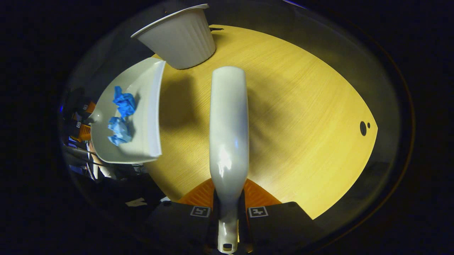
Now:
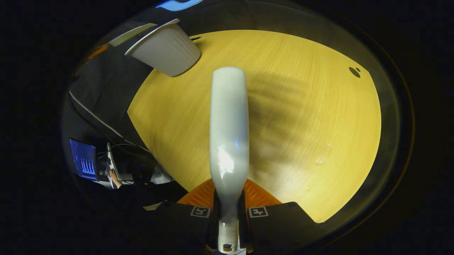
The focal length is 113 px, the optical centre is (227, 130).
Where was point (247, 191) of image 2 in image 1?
on the gripper
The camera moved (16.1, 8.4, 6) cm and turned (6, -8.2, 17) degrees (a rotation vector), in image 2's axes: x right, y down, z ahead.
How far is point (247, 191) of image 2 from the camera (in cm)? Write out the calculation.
Match in image 1: it moves with the camera, so can't triangulate
Depth by eye ≈ 9.7 cm
